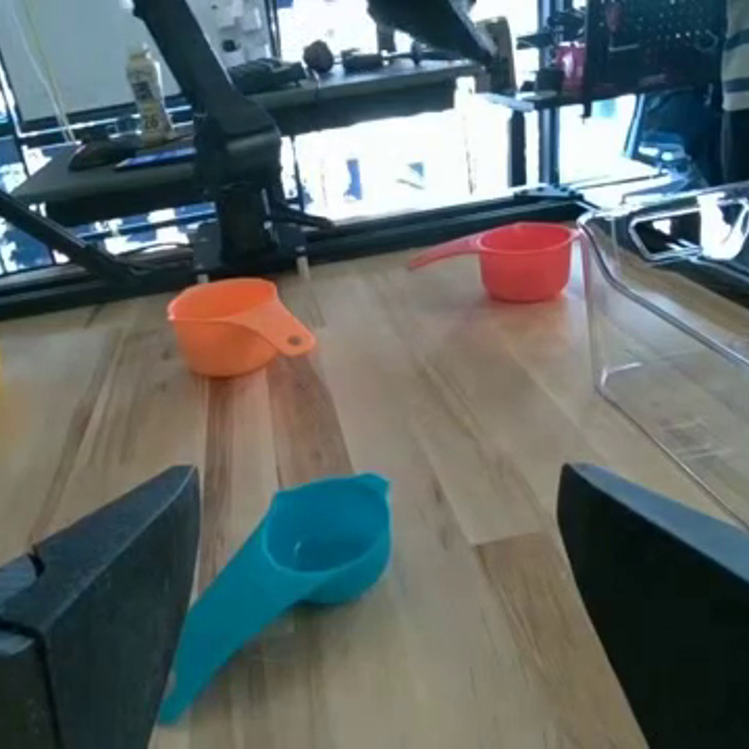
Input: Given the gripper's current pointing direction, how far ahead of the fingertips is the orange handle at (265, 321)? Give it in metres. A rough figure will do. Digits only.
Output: 0.37
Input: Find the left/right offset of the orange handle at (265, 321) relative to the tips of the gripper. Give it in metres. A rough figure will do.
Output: 0.05 to the left
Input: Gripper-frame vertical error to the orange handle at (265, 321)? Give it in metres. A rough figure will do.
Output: 0.08 down
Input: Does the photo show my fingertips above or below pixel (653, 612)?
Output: above
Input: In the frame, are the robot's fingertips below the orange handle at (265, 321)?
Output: yes
